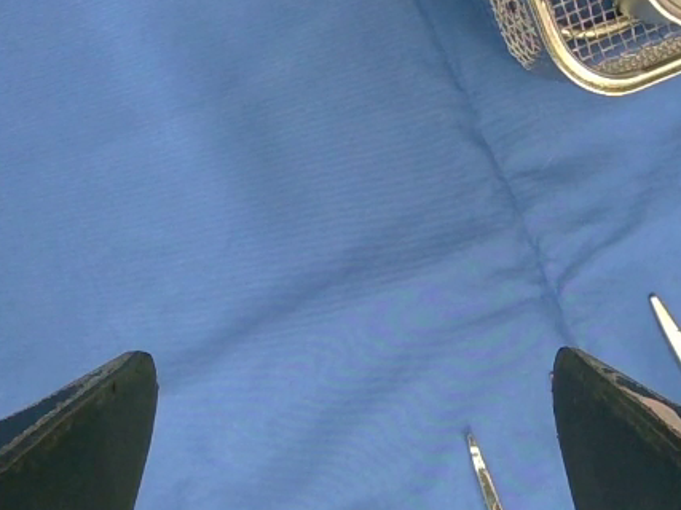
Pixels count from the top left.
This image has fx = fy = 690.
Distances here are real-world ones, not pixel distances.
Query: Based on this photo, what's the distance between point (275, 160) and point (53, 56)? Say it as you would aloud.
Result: Ten centimetres.
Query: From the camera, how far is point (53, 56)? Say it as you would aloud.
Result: Twenty-nine centimetres.
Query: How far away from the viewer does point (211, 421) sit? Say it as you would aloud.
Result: Thirty-one centimetres.
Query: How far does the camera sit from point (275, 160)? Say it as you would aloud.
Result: Twenty-nine centimetres.
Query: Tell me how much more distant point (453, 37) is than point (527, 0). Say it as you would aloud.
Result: Six centimetres.
